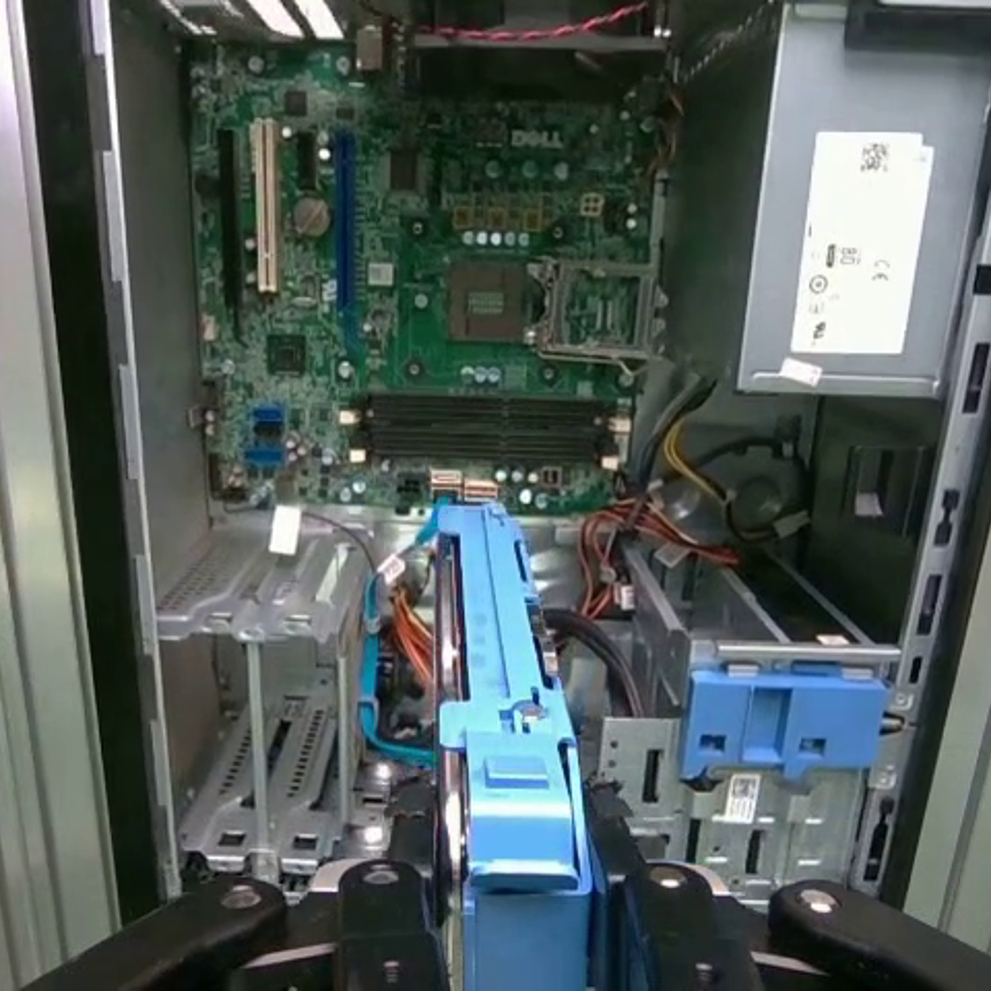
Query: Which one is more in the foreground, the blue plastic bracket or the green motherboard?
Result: Closer: the blue plastic bracket
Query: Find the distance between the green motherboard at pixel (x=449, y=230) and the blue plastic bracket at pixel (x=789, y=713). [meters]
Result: Somewhere around 0.291 m.
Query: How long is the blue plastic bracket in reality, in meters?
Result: around 0.084 m
